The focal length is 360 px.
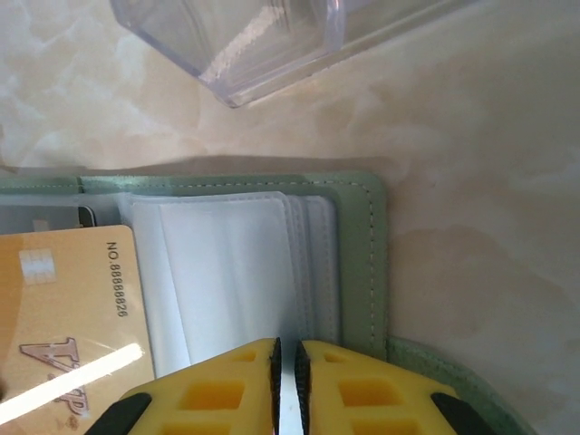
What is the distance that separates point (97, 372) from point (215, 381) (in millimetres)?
72

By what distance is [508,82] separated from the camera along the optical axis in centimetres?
6.7

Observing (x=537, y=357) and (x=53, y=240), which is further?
(x=53, y=240)

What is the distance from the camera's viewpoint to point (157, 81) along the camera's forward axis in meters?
0.101

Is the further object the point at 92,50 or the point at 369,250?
the point at 92,50

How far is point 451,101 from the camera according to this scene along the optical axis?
2.81 inches

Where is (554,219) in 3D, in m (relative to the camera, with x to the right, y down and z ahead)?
(0.051, 0.000, 0.068)

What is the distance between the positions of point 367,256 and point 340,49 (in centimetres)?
4.7

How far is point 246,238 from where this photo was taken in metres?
0.090

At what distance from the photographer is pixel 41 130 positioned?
5.04 inches

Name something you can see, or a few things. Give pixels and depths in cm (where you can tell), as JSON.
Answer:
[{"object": "clear plastic box", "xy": [246, 37]}, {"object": "orange credit card", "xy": [63, 317], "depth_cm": 11.1}]

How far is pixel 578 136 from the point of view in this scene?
64mm

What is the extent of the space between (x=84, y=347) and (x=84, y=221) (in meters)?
0.041

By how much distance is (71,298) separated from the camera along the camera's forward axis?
4.35 inches

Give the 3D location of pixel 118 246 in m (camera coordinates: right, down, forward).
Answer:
(-0.054, 0.008, 0.111)

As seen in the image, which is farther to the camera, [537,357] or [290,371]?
[290,371]

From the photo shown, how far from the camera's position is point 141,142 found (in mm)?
109

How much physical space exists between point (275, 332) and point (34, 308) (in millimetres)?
76
